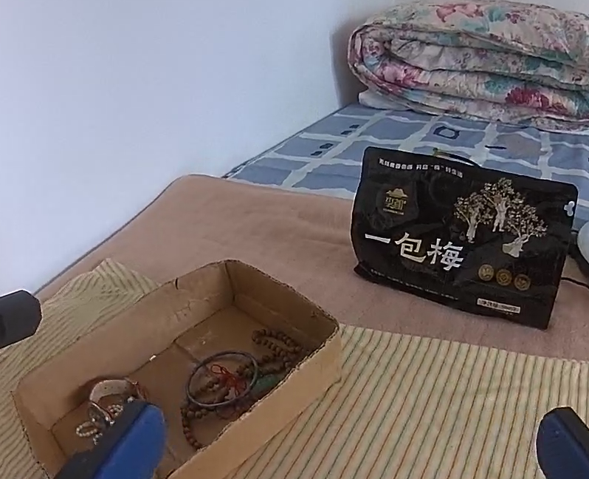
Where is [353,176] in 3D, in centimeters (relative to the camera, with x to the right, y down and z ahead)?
(10.6, -11.4, 81.1)

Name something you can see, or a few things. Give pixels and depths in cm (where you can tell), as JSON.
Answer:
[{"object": "black snack bag", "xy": [466, 240], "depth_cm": 44.8}, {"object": "dark bangle", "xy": [222, 377]}, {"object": "shallow cardboard tray", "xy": [296, 388], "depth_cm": 34.1}]

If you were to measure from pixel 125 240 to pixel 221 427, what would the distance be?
1.308ft

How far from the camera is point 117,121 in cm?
66.7

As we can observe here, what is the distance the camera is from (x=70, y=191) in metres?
0.62

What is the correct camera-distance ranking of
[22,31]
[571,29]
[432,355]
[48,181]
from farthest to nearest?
1. [571,29]
2. [48,181]
3. [22,31]
4. [432,355]

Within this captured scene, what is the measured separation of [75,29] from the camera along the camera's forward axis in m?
0.55

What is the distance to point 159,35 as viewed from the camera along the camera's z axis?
2.278 ft

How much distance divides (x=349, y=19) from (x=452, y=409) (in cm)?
119.6

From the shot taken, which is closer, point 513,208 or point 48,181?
point 513,208

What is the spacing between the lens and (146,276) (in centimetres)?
57.6

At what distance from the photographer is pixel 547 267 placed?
1.295ft

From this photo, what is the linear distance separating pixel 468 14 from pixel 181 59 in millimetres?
726

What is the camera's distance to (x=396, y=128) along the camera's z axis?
41.96 inches

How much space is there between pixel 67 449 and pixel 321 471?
0.23 metres

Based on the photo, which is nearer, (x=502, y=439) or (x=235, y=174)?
(x=502, y=439)

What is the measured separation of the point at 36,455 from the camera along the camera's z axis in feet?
0.89

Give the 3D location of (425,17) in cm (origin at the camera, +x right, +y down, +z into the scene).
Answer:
(32.1, -58.1, 104.3)
